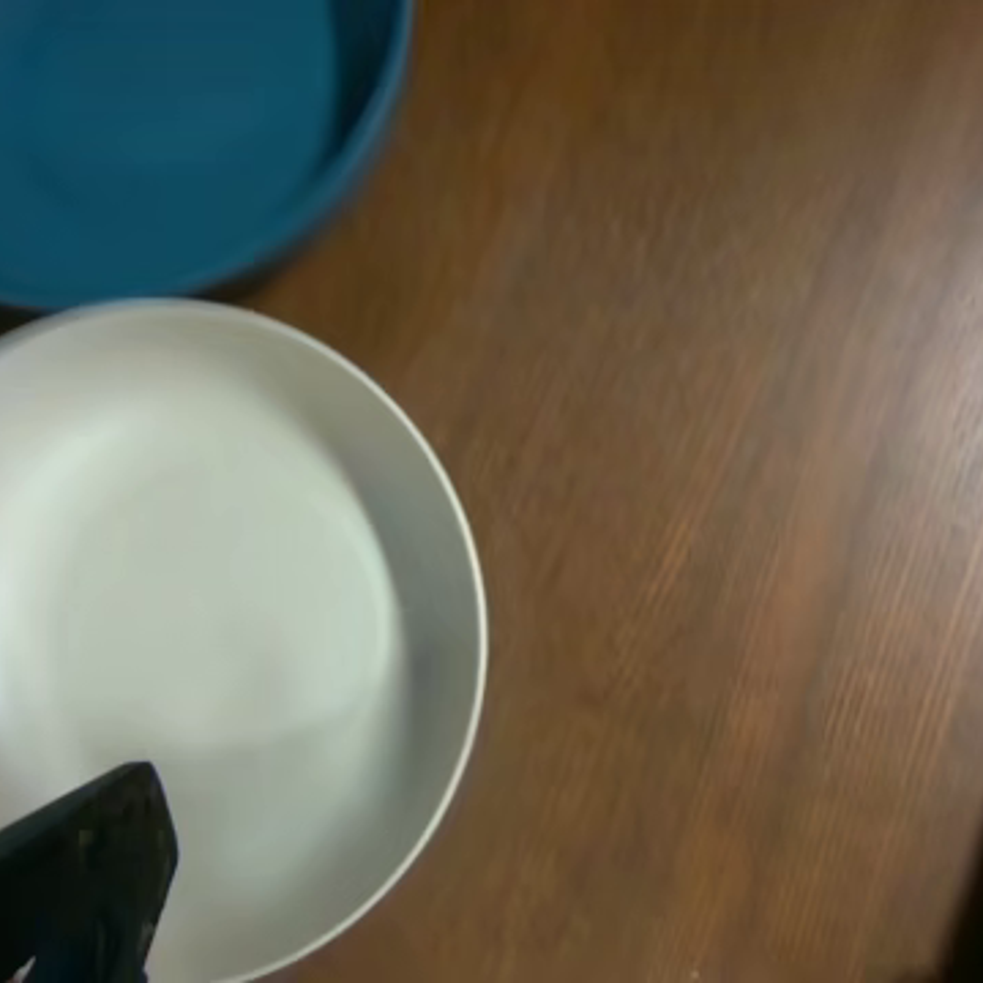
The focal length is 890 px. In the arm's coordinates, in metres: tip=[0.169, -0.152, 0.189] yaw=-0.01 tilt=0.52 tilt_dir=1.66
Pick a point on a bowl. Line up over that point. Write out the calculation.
Bowl: at (157, 577)
Where the gripper would land: (631, 648)
Error right in the image ≈ -0.165 m
Error up in the image ≈ 0.021 m
Image right, in the arm's axes = (cos(yaw), sin(yaw)) = (cos(-0.01), sin(-0.01)) = (1.000, -0.010)
Image up, in the arm's axes = (-sin(yaw), cos(yaw)) = (0.010, 1.000)
Move = error right × image right + error up × image up = -0.165 × (1.000, -0.010) + 0.021 × (0.010, 1.000) = (-0.165, 0.023) m
Target = tip + move = (0.169, -0.152) + (-0.165, 0.023) = (0.004, -0.129) m
Length of the move = √((-0.165)² + 0.023²) = 0.167 m
Lined up before the move (within 0.02 m)? 0.167 ≥ 0.02, so no
